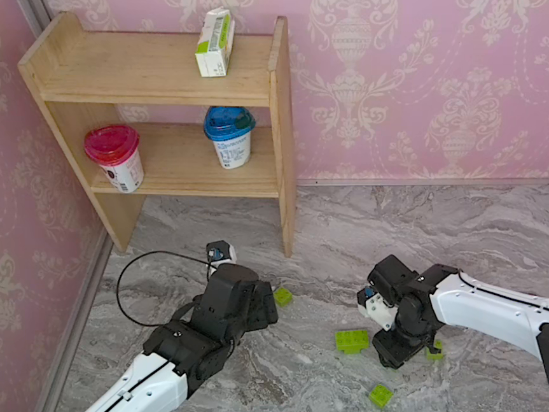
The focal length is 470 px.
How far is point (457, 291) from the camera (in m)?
0.64
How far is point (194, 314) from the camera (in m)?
0.61
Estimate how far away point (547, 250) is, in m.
1.09
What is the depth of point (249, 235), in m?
1.13
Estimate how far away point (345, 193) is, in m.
1.22
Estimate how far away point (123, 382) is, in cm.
51.1
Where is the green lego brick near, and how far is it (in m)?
(381, 395), 0.868 m
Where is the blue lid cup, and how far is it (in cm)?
(230, 135), 88.1 cm
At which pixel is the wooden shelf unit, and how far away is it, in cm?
(133, 133), 87.5 cm
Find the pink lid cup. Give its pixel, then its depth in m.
(126, 174), 0.870 m
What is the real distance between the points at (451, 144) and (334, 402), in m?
0.68
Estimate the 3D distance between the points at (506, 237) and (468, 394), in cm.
40.5
